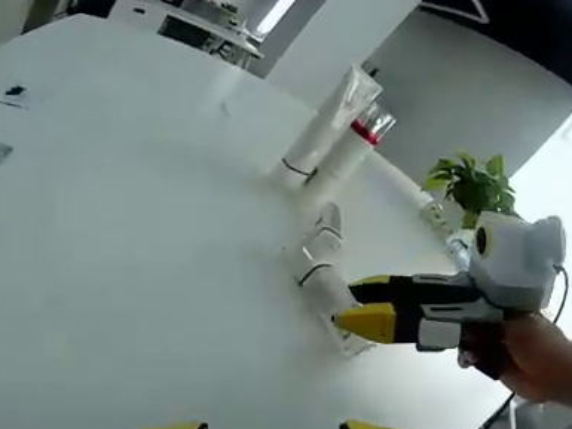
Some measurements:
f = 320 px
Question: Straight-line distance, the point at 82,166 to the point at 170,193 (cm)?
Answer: 8.3 cm

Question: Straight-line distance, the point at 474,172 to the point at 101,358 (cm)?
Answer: 113.3 cm

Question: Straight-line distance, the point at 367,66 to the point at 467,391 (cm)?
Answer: 379.6 cm

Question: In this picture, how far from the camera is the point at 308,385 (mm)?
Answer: 195 mm

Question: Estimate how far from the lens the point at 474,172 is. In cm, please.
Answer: 94.7 cm

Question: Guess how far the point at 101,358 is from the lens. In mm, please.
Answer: 127 mm

